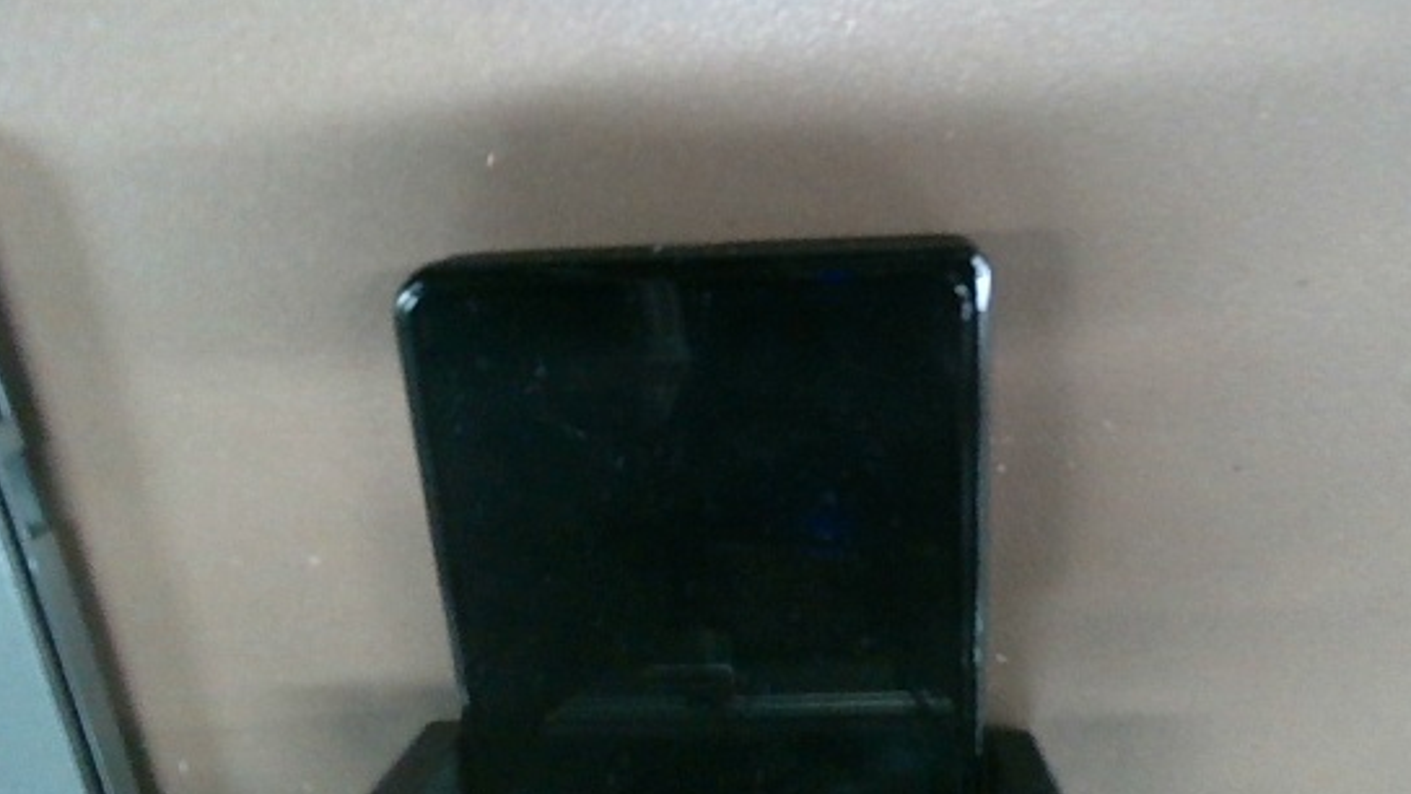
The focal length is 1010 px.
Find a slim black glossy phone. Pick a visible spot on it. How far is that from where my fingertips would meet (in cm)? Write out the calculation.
Where the fingertips would meet: at (739, 764), depth ≈ 16.4 cm
Slim black glossy phone: at (699, 457), depth ≈ 11.8 cm
Ahead = object depth - fingertip depth = 11.8 - 16.4 = -4.6 cm
Right of the fingertips ≈ -0.2 cm
Down from the fingertips ≈ -5.3 cm
Straight-line distance = √(ahead² + right² + down²) = √((-4.6)² + (-0.2)² + (-5.3)²) = 7.0 cm
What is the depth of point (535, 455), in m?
0.119
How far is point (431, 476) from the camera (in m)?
0.120
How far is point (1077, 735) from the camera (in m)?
0.145
